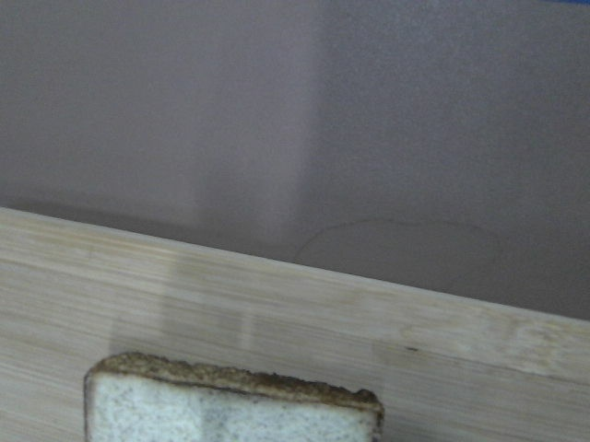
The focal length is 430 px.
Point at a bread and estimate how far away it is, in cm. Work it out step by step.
Location: (142, 398)
Opposite edges: (85, 397), (375, 397)
Span in pixels = 375 − 85 = 290 px
True span ≈ 10.7 cm
Depth = focal length × true span / span in pixels = 430 × 10.7 / 290 = 15.9 cm
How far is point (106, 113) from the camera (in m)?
0.189
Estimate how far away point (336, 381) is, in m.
0.159
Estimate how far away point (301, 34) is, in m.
0.171
